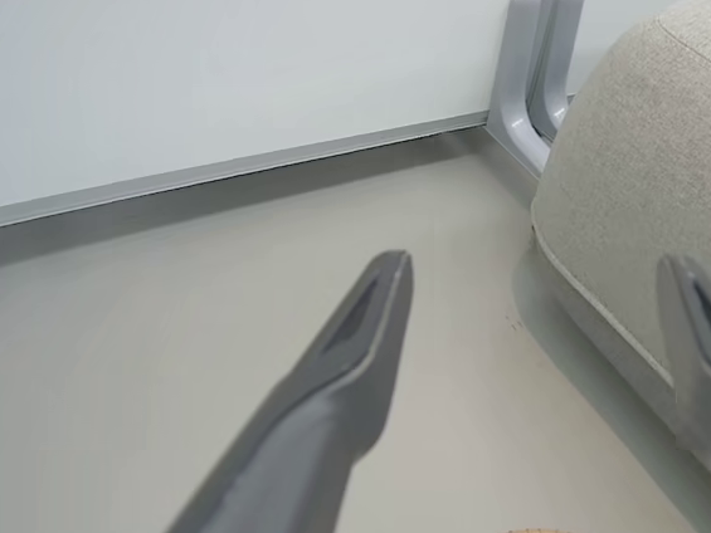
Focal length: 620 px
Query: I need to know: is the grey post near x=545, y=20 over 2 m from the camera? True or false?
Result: false
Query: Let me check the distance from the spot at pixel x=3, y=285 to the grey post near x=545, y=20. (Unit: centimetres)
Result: Roughly 56.7 cm in a straight line.
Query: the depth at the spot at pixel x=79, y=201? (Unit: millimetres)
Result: 590 mm.
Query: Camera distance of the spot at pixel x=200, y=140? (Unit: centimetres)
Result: It's 59.1 cm away.
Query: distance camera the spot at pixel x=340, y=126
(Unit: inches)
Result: Approximately 25.1 in.
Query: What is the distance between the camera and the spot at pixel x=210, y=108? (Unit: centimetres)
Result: Close to 57.1 cm.
